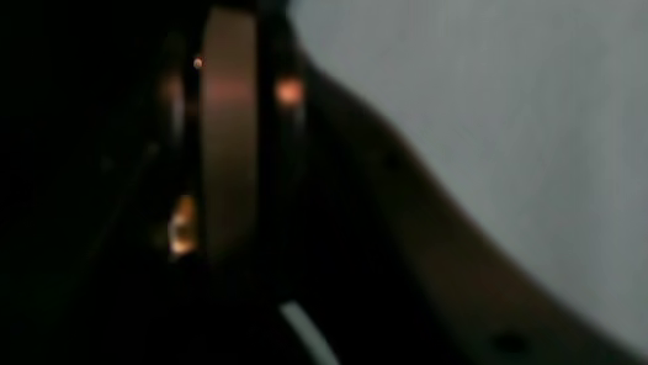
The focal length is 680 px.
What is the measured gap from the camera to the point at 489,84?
0.189 metres

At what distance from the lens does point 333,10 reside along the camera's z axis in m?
0.182

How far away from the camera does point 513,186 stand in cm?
19.2

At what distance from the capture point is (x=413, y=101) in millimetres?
187

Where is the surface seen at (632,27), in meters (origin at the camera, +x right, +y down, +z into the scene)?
(0.084, -0.043, 0.192)

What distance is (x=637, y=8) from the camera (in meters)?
0.192

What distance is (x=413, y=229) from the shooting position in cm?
7.3

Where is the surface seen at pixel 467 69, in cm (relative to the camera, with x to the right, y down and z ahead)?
(3.9, -3.1, 18.8)

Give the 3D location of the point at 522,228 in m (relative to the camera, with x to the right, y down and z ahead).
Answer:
(0.053, 0.011, 0.193)

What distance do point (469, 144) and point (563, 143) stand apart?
2.6 centimetres

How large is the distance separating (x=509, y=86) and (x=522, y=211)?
0.034 m

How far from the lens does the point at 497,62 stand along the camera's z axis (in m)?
0.188

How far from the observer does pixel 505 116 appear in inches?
7.47

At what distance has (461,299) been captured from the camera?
0.065 m

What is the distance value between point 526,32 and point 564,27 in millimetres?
11

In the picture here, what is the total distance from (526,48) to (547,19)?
0.033ft

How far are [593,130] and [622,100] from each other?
0.038ft
